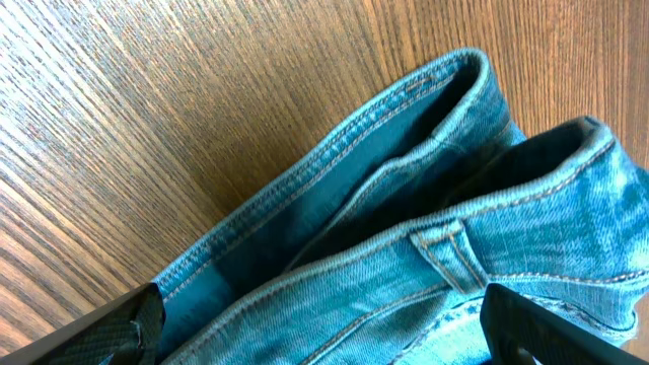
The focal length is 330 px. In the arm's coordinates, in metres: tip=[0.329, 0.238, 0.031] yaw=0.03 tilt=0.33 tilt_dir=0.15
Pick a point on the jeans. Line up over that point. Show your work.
Jeans: at (318, 236)
Where the gripper would land: (313, 279)
Error right in the picture ≈ 0.010 m
Error up in the picture ≈ -0.003 m
Picture right, in the arm's axes = (cos(yaw), sin(yaw)) = (cos(0.03), sin(0.03)) = (1.000, 0.030)
Picture up, in the arm's axes = (-sin(yaw), cos(yaw)) = (-0.030, 1.000)
Move = error right · picture right + error up · picture up = 0.010 · (1.000, 0.030) + (-0.003) · (-0.030, 1.000) = (0.010, -0.003) m
New position = tip + move = (0.329, 0.238) + (0.010, -0.003) = (0.339, 0.235) m
Length of the move = √(0.010² + (-0.003)²) = 0.010 m
Lined up already (within 0.02 m)? 0.010 < 0.02, so yes
